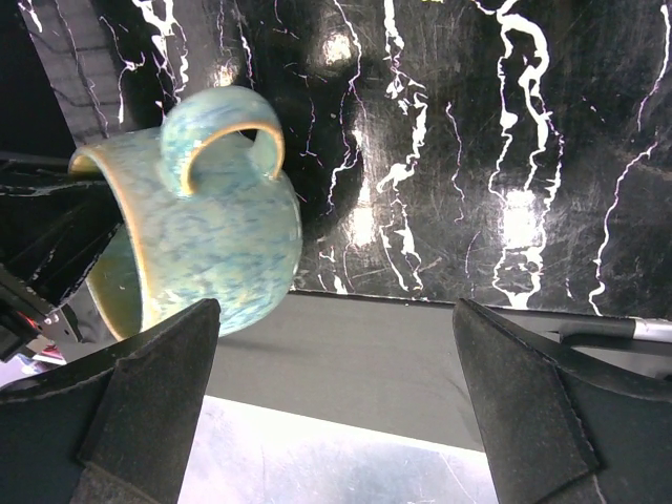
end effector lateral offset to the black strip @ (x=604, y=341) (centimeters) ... right: 14
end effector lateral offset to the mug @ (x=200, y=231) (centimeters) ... left: 5
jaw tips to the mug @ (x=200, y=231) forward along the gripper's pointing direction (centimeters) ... 3
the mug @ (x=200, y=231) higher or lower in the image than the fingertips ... higher
